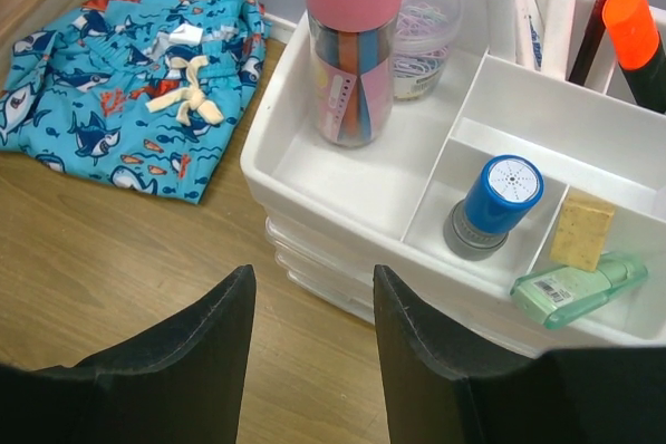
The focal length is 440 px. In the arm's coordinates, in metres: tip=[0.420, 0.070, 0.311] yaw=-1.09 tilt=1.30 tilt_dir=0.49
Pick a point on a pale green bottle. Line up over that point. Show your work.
Pale green bottle: at (557, 296)
Where the gripper would land: (334, 368)
Error right in the image ≈ 0.106 m
Error up in the image ≈ 0.004 m
Image right, in the arm's axes = (cos(yaw), sin(yaw)) = (cos(-1.09), sin(-1.09)) = (0.462, -0.887)
Image up, in the arm's axes = (-sin(yaw), cos(yaw)) = (0.887, 0.462)
Move = error right × image right + error up × image up = 0.106 × (0.462, -0.887) + 0.004 × (0.887, 0.462) = (0.053, -0.092) m
Goal = tip + move = (0.420, 0.070) + (0.053, -0.092) = (0.473, -0.022) m
Distance to move = √(0.053² + (-0.092)²) = 0.106 m
Already lined up (within 0.02 m)? 0.106 ≥ 0.02, so no
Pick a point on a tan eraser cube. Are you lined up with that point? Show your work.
Tan eraser cube: at (587, 214)
Where the gripper would land: (334, 368)
Error right in the image ≈ 0.125 m
Error up in the image ≈ 0.041 m
Image right, in the arm's axes = (cos(yaw), sin(yaw)) = (cos(-1.09), sin(-1.09)) = (0.462, -0.887)
Image up, in the arm's axes = (-sin(yaw), cos(yaw)) = (0.887, 0.462)
Move = error right × image right + error up × image up = 0.125 × (0.462, -0.887) + 0.041 × (0.887, 0.462) = (0.094, -0.092) m
Goal = tip + move = (0.420, 0.070) + (0.094, -0.092) = (0.514, -0.022) m
Distance to move = √(0.094² + (-0.092)²) = 0.132 m
Lined up (within 0.02 m)? 0.132 ≥ 0.02, so no
